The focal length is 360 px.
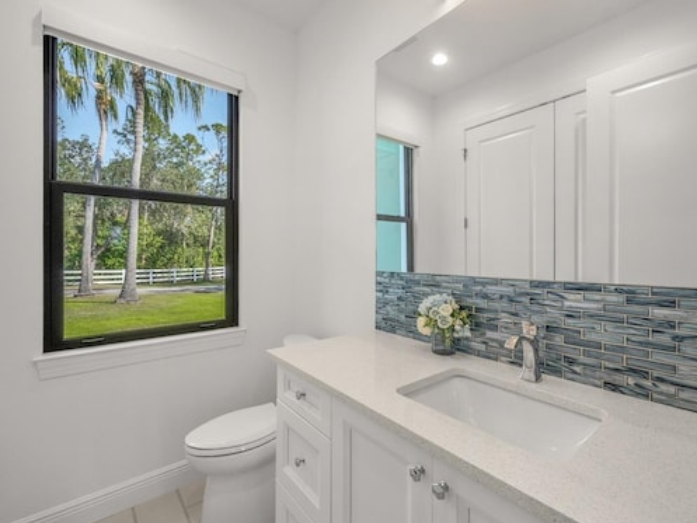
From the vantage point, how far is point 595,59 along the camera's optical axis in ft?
3.31

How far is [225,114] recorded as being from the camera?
2291 millimetres

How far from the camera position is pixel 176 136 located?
2147mm

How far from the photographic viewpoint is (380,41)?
5.82ft

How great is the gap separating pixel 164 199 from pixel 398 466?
6.08 feet

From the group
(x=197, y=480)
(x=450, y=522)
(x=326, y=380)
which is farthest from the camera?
(x=197, y=480)

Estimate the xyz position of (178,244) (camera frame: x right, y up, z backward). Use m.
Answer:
(-0.98, 0.10, -2.17)

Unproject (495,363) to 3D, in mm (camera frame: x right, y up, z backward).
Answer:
(537, -369, -1288)

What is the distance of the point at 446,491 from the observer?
78 centimetres

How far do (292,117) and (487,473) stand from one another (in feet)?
7.76

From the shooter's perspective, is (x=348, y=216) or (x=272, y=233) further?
(x=272, y=233)

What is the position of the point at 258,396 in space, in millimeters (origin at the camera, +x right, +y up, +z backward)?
(-561, -853, -2365)

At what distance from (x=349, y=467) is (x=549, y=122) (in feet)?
4.03

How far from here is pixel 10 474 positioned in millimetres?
1678

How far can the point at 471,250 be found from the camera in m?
1.37

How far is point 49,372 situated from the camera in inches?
68.7

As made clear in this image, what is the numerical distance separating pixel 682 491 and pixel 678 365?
415 mm

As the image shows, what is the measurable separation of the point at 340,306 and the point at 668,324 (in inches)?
58.8

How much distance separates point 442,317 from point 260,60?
6.58 feet

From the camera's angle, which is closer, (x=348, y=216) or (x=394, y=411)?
(x=394, y=411)

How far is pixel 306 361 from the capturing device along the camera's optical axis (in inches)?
53.6

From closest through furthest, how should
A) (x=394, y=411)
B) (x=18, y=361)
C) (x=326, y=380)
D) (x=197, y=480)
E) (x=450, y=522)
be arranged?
1. (x=450, y=522)
2. (x=394, y=411)
3. (x=326, y=380)
4. (x=18, y=361)
5. (x=197, y=480)
